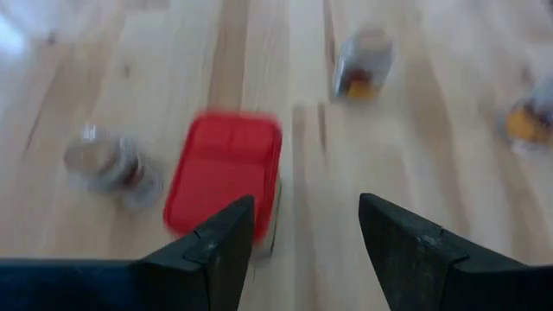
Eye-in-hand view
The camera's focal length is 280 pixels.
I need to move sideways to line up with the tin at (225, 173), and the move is 3.5 cm to the left.
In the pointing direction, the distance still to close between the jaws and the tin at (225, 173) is 2.4 cm.
